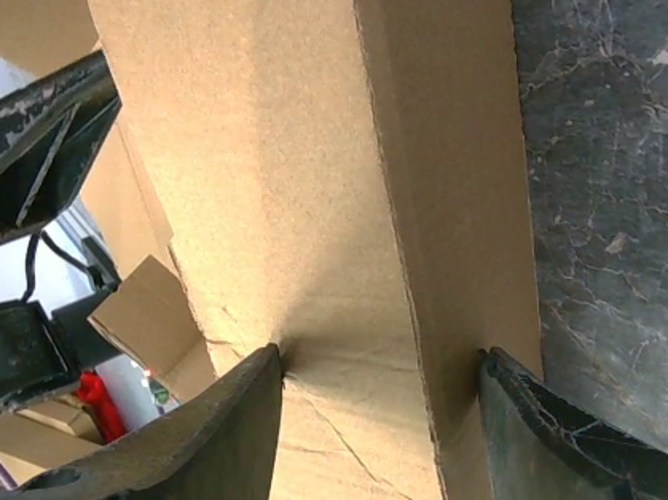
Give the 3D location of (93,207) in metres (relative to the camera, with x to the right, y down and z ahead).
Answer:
(-0.171, -0.029, 0.461)

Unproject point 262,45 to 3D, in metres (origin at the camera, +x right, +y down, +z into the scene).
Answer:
(-0.012, -0.035, 0.111)

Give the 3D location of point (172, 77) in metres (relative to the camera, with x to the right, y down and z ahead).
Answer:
(-0.031, -0.033, 0.125)

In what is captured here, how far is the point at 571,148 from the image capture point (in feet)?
0.49

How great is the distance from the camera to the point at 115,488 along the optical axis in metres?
0.07

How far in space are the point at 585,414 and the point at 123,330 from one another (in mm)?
339

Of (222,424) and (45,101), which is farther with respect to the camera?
(45,101)

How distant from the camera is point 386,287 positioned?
0.12 meters

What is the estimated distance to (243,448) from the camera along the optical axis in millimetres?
105

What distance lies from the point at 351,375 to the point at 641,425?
0.291 feet

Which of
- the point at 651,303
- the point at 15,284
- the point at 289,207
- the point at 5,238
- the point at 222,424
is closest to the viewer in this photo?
the point at 222,424

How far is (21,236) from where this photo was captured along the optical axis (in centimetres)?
22.0

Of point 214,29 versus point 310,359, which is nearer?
point 214,29

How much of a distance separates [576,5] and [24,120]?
0.483ft

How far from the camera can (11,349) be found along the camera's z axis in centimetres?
51.9

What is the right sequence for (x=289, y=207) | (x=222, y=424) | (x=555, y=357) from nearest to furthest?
(x=222, y=424) → (x=289, y=207) → (x=555, y=357)

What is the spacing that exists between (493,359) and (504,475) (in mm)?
27

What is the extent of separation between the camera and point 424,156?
0.12 metres

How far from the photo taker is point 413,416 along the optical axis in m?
0.13

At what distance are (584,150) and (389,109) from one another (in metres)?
0.07

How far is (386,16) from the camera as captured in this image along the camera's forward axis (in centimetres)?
10.4

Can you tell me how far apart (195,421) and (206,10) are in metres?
0.07

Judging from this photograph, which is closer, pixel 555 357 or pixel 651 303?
pixel 651 303
